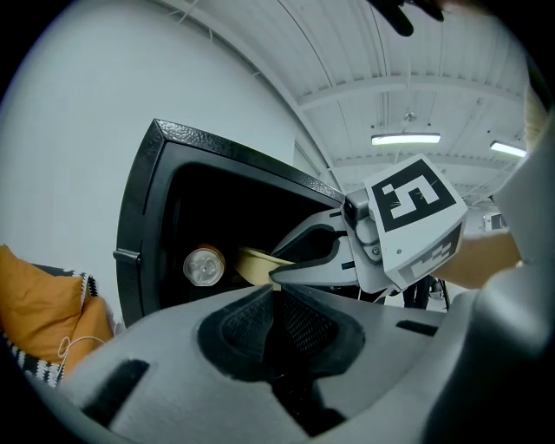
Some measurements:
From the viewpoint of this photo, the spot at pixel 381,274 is 86 millimeters away.
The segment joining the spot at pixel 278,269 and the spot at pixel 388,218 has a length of 122 millimeters.
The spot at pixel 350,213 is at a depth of 117 millimeters.
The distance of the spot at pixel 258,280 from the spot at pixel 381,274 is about 139 millimeters.
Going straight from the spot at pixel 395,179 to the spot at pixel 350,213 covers 51 millimeters.
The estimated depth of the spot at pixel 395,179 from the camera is 84 millimeters.
